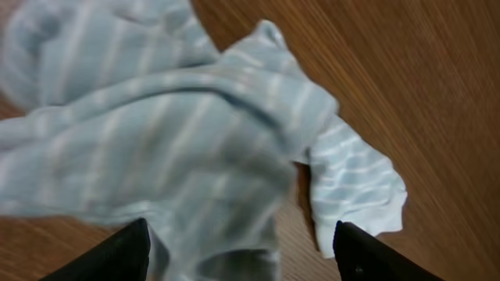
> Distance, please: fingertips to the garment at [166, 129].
About 49 millimetres straight-line.
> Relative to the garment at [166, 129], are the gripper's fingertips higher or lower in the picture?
The gripper's fingertips are lower in the picture.
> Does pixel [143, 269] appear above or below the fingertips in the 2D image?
Pixel [143, 269] appears below the fingertips in the 2D image.
